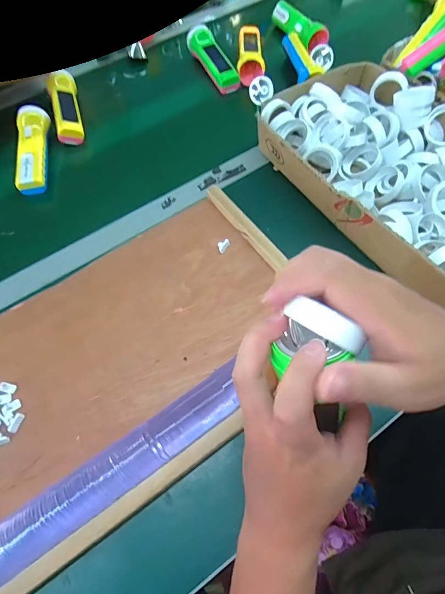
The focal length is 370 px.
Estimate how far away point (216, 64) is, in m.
0.69
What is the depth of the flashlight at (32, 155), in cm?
60.8
